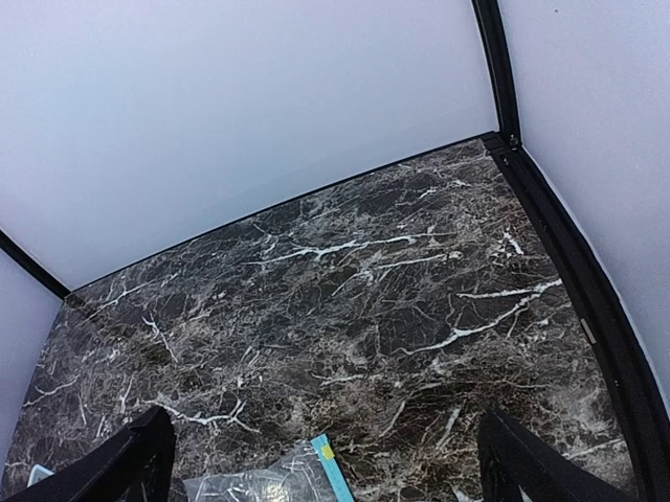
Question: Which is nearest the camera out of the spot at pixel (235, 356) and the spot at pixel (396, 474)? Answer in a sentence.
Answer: Of the spot at pixel (396, 474) and the spot at pixel (235, 356), the one nearer the lens is the spot at pixel (396, 474).

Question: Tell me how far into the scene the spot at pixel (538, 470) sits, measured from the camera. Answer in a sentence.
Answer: In camera coordinates, the spot at pixel (538, 470) has a depth of 60 mm.

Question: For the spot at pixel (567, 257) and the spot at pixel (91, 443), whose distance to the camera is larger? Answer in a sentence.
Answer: Of the spot at pixel (567, 257) and the spot at pixel (91, 443), the one farther from the camera is the spot at pixel (91, 443).

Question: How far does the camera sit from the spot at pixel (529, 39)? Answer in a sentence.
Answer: The camera is separated from the spot at pixel (529, 39) by 341 mm.

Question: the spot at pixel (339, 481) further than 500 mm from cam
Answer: no

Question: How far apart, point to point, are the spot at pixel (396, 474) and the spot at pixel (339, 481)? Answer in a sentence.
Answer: The estimated distance from the spot at pixel (339, 481) to the spot at pixel (396, 474) is 55 mm.

